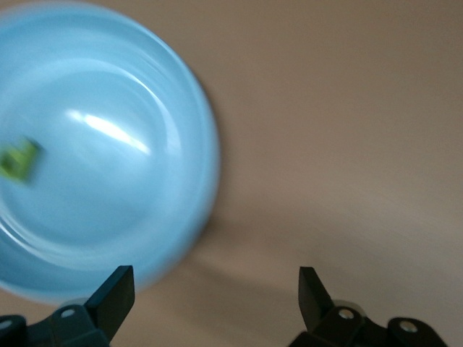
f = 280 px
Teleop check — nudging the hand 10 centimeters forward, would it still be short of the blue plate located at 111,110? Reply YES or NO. NO.
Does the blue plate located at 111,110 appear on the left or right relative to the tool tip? My answer: left.
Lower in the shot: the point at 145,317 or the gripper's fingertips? In the shot, the point at 145,317 appears lower than the gripper's fingertips.
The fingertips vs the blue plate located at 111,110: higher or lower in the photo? The fingertips are lower in the photo.
